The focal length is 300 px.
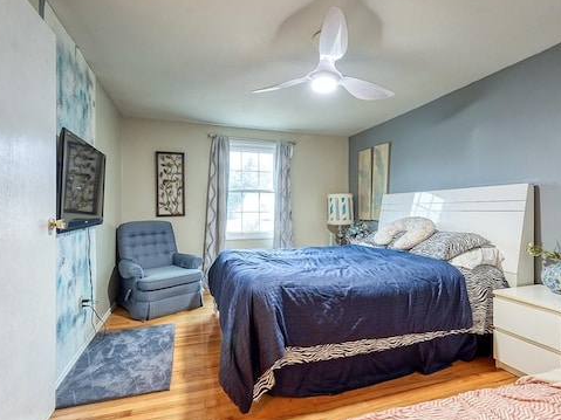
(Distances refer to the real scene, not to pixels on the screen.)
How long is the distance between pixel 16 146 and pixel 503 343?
3198mm

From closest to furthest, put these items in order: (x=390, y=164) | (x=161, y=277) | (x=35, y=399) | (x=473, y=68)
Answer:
(x=35, y=399) → (x=473, y=68) → (x=161, y=277) → (x=390, y=164)

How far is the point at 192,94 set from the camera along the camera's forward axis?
10.7 feet

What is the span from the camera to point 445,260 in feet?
8.49

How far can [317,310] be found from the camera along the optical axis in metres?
1.96

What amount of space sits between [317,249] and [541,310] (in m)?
1.93

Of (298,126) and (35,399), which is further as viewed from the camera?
(298,126)

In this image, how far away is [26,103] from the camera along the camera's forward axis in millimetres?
1398

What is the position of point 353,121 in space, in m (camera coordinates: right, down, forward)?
(1.06, -1.31, 4.33)

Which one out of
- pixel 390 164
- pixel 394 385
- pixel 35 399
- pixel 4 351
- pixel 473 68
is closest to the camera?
pixel 4 351

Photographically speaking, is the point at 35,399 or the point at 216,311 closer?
the point at 35,399

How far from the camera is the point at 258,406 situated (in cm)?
191

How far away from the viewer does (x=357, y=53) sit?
2.38 metres

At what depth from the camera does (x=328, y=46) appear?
5.99ft

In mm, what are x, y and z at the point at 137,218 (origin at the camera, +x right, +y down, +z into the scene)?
(-1988, 107, 4191)

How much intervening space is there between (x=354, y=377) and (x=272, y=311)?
82cm

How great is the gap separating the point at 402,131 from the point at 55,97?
3758mm

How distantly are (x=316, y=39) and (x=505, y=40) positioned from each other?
1.44m

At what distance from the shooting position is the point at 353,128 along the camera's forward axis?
186 inches

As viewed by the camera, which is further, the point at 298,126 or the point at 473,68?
the point at 298,126

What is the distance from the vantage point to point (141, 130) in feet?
13.7

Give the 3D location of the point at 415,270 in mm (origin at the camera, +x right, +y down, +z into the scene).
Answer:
(1035, 464, 2316)

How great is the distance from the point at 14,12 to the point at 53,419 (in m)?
2.16
